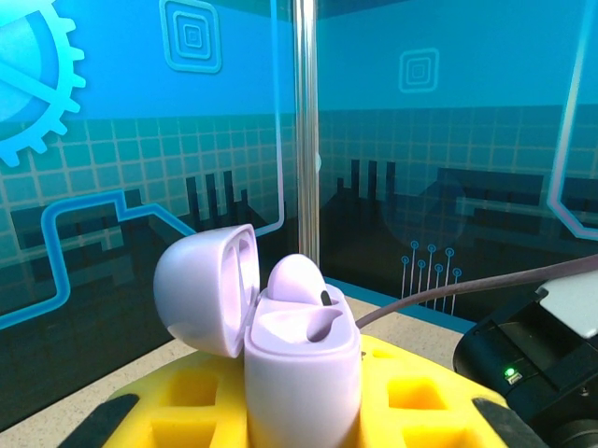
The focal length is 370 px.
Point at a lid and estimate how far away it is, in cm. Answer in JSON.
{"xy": [201, 289], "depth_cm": 5.7}
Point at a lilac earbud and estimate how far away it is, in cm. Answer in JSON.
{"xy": [292, 279], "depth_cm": 7.9}
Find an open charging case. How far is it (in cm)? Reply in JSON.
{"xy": [305, 372], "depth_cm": 5.3}
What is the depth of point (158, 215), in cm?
62.5
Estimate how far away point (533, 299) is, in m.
0.203
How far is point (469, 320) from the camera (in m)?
0.728
